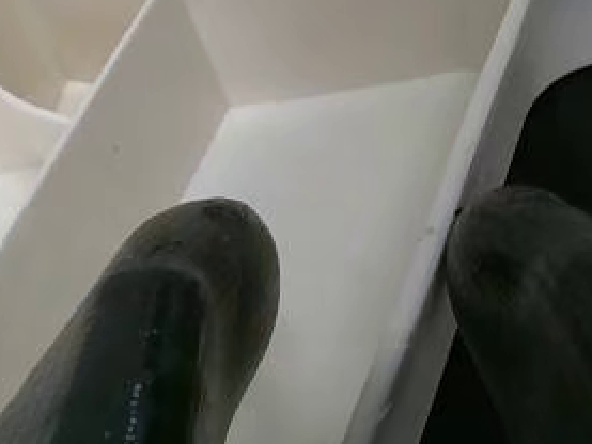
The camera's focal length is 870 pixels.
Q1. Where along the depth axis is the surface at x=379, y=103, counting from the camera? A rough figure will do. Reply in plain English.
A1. 16 centimeters from the camera.

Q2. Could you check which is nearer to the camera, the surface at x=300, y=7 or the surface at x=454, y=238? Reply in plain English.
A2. That's the surface at x=454, y=238.

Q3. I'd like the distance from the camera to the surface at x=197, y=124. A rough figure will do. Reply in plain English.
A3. The camera is 16 centimeters from the surface at x=197, y=124.

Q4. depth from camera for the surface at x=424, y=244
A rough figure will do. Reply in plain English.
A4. 10 centimeters.

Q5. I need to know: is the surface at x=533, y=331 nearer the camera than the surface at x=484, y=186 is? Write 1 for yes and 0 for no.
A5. 1

